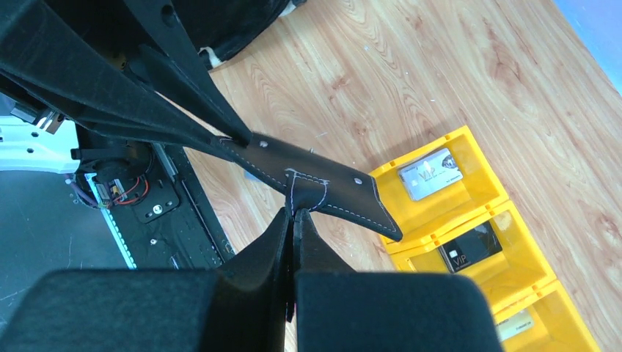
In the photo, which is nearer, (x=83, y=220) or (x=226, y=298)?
(x=226, y=298)

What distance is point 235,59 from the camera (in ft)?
1.777

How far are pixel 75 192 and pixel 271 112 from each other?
33.9cm

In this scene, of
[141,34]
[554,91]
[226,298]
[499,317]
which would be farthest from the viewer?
[554,91]

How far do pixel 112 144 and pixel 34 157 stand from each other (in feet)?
0.252

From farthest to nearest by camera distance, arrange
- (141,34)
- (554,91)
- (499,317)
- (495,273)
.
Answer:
1. (554,91)
2. (495,273)
3. (499,317)
4. (141,34)

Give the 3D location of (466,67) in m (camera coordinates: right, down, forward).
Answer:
(0.276, -0.186, 0.544)

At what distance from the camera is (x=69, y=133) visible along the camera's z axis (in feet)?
1.164

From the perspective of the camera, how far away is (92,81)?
111 millimetres

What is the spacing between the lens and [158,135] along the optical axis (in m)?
0.173

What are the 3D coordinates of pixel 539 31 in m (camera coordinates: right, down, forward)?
(0.411, -0.254, 0.555)

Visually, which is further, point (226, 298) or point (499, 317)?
point (499, 317)

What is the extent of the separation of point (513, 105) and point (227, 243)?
53.2cm

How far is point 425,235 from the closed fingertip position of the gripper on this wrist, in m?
0.328

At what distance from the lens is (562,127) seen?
1.740 feet

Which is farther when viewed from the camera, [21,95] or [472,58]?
[472,58]

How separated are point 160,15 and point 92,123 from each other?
0.223 feet

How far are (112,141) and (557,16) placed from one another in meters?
0.750

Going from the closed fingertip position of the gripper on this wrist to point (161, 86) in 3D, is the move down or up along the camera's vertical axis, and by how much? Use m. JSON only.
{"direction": "up", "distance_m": 0.064}

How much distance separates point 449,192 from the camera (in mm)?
509

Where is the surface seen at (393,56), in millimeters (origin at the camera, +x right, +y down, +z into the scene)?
(148, -204, 546)

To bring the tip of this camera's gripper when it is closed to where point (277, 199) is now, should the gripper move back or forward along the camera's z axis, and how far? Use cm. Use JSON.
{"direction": "forward", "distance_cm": 35.9}

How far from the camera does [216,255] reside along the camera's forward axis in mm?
494

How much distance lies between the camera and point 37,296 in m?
0.032

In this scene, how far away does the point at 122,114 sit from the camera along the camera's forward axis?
0.124m

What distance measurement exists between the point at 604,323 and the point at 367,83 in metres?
0.528

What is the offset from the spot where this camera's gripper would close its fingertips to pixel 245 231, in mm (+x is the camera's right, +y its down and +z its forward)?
(-93, 71, 350)
